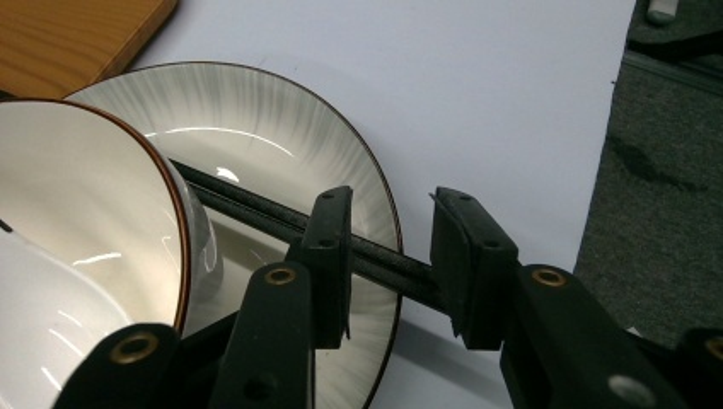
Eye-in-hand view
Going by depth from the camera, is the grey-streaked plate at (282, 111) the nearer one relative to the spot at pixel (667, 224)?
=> yep
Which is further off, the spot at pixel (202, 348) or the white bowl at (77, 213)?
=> white bowl at (77, 213)
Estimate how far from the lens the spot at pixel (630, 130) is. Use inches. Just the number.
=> 33.1
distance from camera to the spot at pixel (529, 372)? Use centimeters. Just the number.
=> 6.7
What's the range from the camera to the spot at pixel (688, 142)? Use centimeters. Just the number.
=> 82.4
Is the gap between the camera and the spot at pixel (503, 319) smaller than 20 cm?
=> yep
